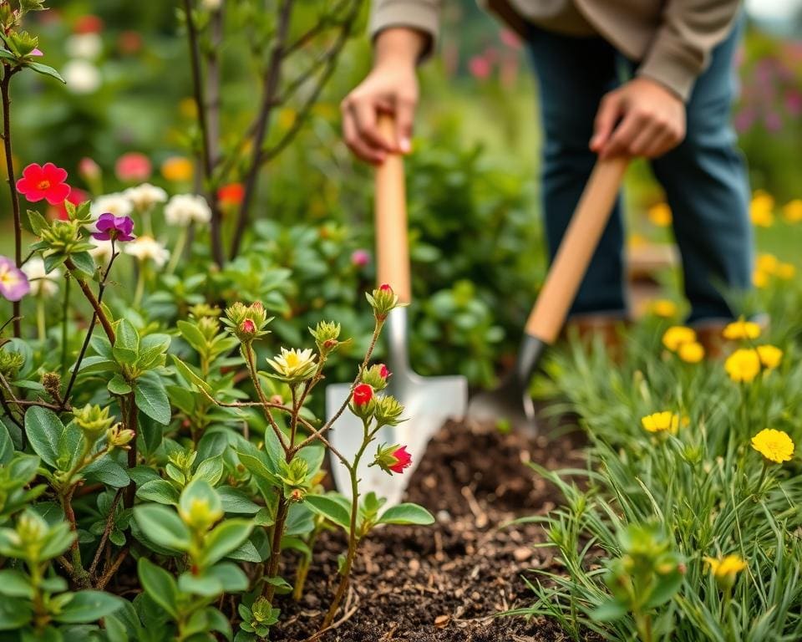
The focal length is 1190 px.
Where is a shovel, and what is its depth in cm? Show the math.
Pixel: (396, 330)
Edges: (389, 119), (393, 504)
Apparent span = sqrt((393 - 389)^2 + (504 - 119)^2) = 385 px
Real span: about 39.8 cm
Depth = focal length * real span / apparent span = 1190 * 39.8 / 385 = 123.0 cm
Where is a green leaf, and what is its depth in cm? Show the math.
Pixel: (88, 607)
Edges: (53, 616), (120, 599)
Apparent span = sqrt((120 - 53)^2 + (616 - 599)^2) = 69 px
Real span: about 4.8 cm
Depth = focal length * real span / apparent span = 1190 * 4.8 / 69 = 82.8 cm
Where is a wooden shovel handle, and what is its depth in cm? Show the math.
Pixel: (392, 220)
Edges: (385, 114), (402, 302)
Apparent span = sqrt((402 - 385)^2 + (302 - 114)^2) = 189 px
Real span: about 19.9 cm
Depth = focal length * real span / apparent span = 1190 * 19.9 / 189 = 125.3 cm
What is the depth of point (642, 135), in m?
1.215
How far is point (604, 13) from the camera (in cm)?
127.5
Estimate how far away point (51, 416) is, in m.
0.908
